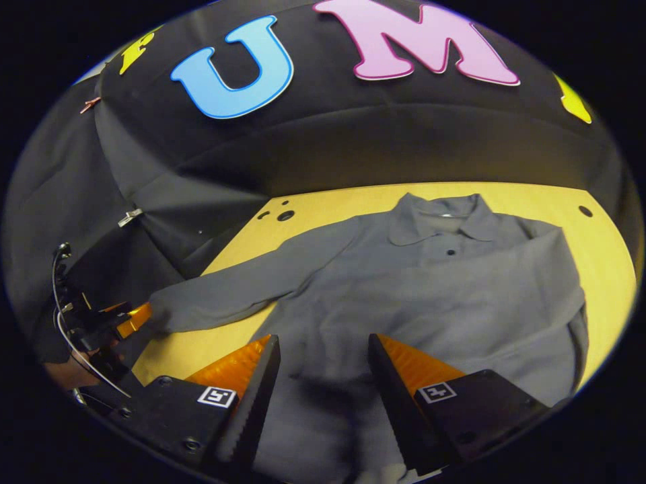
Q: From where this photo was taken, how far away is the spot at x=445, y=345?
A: 195 millimetres
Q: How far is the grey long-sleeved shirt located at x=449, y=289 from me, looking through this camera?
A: 249 millimetres
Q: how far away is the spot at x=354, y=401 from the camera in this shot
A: 165 millimetres
